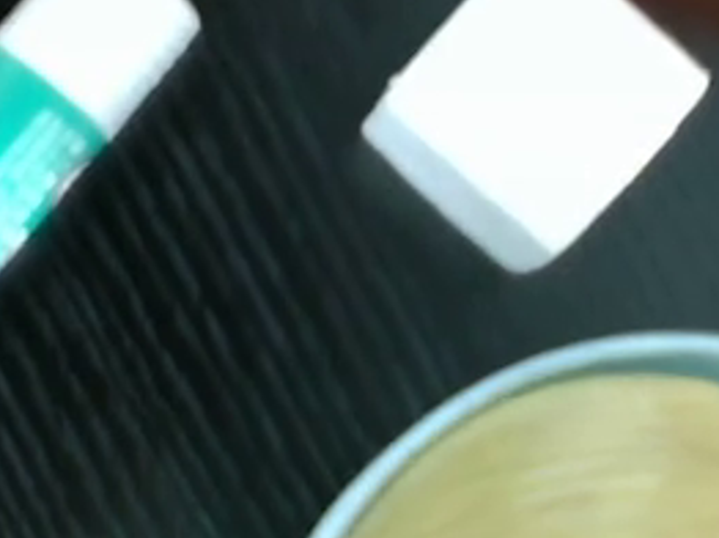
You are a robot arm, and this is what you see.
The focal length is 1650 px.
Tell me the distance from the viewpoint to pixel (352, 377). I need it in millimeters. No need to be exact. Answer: 247
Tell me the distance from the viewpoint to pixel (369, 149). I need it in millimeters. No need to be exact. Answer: 251
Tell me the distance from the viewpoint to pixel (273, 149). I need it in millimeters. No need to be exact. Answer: 248
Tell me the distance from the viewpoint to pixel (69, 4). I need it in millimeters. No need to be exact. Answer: 233
